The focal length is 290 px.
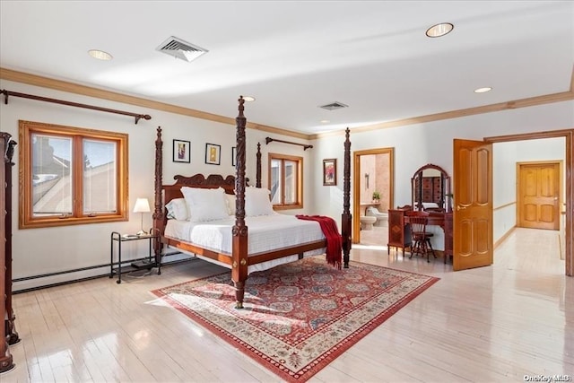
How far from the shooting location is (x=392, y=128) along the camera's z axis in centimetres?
594

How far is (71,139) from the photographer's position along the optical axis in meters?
3.92

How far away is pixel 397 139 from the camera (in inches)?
231

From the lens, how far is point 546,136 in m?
4.31

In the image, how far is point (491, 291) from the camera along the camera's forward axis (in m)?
3.56

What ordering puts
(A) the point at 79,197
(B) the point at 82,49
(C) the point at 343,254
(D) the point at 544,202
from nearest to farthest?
(B) the point at 82,49, (A) the point at 79,197, (C) the point at 343,254, (D) the point at 544,202

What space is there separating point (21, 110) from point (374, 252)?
5798 millimetres

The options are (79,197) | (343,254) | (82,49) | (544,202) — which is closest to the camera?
(82,49)

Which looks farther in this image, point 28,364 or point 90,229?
point 90,229

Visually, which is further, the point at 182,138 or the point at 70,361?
the point at 182,138

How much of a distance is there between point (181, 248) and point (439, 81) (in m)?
4.04

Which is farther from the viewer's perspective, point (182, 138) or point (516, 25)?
point (182, 138)

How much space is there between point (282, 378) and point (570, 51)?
3964 millimetres

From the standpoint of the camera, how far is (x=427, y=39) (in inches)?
104

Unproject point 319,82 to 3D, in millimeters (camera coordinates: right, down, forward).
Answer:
(417, -1395, 3738)

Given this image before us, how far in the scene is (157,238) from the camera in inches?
173

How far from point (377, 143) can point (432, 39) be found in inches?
141

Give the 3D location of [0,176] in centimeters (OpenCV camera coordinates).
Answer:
(-203, -11, 208)

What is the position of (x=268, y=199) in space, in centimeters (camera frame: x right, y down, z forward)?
(-33, 15, 532)

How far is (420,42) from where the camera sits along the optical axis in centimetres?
271

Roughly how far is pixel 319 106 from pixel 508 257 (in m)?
4.33

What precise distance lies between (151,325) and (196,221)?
1.75m

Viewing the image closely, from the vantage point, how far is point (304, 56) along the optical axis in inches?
118
